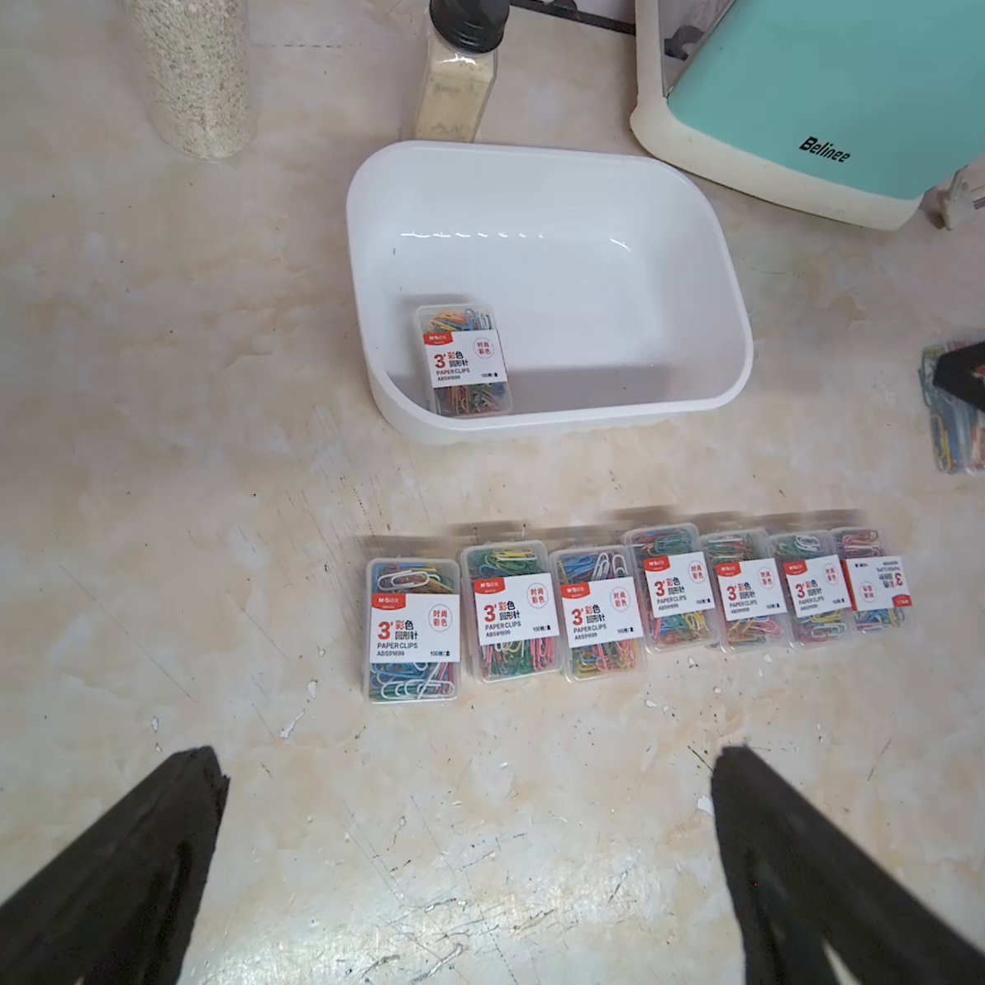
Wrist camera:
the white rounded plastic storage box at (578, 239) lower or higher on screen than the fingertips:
higher
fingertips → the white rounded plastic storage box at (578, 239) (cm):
38.2
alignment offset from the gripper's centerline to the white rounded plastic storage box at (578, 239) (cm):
right: 9.1, up: 4.7
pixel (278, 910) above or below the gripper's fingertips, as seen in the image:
below
